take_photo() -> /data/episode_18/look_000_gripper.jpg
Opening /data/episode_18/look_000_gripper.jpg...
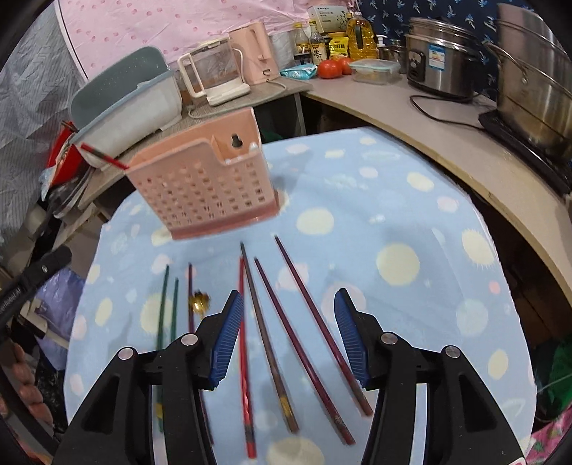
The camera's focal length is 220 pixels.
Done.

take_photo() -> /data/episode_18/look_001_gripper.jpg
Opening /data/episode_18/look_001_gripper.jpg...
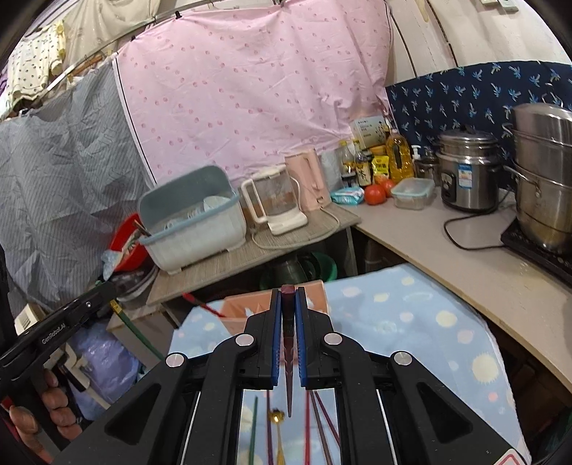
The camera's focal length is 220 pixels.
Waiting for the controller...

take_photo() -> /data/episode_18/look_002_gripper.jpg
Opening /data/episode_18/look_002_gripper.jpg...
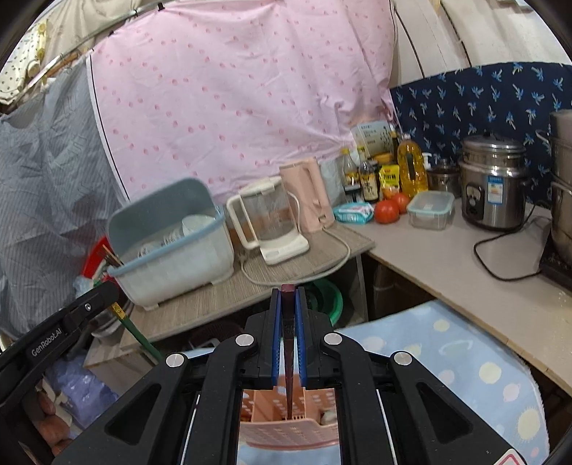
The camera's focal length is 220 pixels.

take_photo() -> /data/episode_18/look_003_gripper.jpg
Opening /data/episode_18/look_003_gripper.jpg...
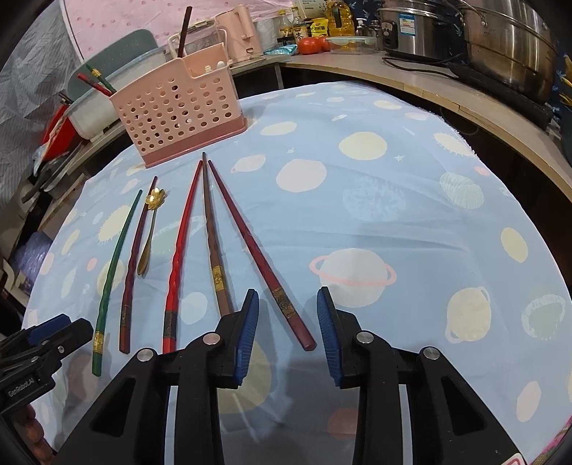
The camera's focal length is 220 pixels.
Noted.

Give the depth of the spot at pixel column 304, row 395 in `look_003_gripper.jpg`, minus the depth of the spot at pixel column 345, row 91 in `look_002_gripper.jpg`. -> -0.758 meters
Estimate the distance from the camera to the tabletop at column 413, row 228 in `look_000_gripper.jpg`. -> ~0.259 meters
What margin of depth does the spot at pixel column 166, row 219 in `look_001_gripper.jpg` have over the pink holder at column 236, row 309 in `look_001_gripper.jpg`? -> ~0.484 meters
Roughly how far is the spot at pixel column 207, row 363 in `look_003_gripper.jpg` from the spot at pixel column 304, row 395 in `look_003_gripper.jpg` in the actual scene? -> ~0.059 meters
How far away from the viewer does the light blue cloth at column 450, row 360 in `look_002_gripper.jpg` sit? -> ~0.262 meters
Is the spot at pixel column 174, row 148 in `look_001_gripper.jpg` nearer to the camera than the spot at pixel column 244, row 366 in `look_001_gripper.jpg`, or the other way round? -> the spot at pixel column 244, row 366 in `look_001_gripper.jpg`
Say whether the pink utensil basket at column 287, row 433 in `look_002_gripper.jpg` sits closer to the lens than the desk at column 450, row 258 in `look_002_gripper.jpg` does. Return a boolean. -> true
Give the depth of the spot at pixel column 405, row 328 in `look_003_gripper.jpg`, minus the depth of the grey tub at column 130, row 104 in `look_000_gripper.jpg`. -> -0.353 meters
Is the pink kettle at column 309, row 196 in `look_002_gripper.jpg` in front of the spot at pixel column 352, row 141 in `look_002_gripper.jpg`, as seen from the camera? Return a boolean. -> true
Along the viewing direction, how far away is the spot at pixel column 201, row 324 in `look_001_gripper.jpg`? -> ~0.564 meters
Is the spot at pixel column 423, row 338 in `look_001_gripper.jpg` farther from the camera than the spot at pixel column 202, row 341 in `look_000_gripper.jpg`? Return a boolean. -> true
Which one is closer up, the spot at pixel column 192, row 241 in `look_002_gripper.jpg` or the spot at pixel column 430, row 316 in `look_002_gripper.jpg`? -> the spot at pixel column 430, row 316 in `look_002_gripper.jpg`
